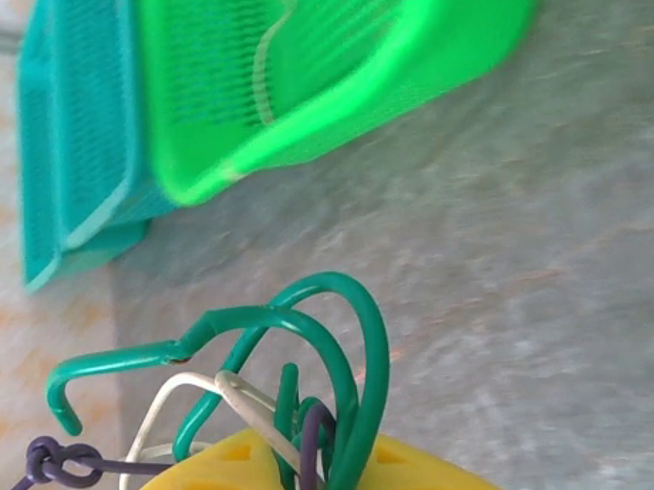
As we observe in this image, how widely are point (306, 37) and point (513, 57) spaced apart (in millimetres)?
168

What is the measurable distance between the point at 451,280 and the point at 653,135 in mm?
115

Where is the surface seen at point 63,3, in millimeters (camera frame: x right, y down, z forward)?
(-281, -258, 589)

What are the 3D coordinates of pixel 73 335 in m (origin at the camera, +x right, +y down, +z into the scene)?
(-0.362, 0.130, 0.787)

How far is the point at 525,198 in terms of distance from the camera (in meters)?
0.251

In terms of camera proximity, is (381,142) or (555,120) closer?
(555,120)

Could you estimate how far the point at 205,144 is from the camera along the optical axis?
0.364 m

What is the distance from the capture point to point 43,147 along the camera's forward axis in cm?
79.7

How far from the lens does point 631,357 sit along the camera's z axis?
213mm

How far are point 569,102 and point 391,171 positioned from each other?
0.362 feet

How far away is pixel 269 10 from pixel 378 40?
12.2cm

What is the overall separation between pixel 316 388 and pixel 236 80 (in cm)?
22.0

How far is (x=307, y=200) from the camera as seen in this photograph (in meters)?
0.389

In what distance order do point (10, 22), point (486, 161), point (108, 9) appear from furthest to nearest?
point (10, 22) → point (108, 9) → point (486, 161)

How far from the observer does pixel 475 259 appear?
0.273m

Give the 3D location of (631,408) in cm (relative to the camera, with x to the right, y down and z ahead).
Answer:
(11.8, 6.3, 21.3)

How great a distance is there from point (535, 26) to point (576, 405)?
0.543ft

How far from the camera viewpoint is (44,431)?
741 millimetres

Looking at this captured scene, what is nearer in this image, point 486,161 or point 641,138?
point 641,138

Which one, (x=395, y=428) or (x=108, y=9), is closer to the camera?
(x=395, y=428)

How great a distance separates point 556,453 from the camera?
238mm

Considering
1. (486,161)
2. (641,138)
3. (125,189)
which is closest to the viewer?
(641,138)

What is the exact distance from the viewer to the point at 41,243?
30.32 inches
